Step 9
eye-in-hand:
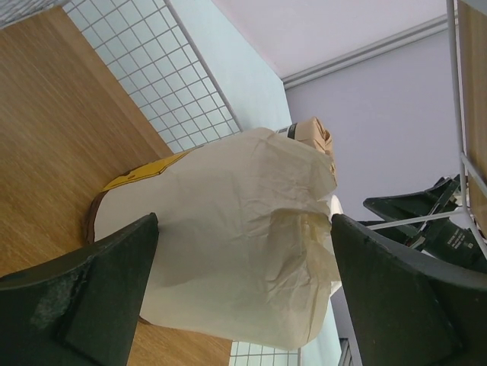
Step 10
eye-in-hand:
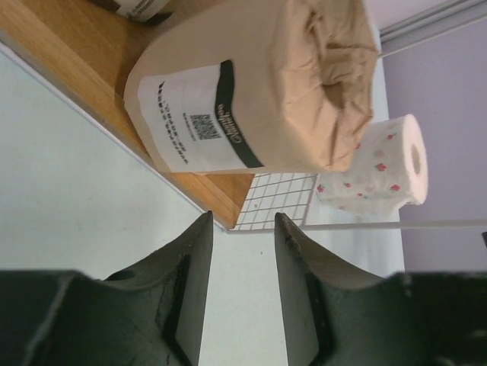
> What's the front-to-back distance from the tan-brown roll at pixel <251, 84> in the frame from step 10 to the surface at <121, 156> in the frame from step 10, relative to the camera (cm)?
Roughly 6.1 cm
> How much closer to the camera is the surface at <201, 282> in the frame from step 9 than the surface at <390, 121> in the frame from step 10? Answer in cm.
20.3 cm
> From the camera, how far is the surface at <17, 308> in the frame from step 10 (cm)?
Roughly 3.2 cm
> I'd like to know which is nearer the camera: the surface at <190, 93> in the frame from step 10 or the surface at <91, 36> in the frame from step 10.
The surface at <190, 93> in the frame from step 10
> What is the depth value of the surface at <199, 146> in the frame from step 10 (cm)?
Roughly 16.7 cm
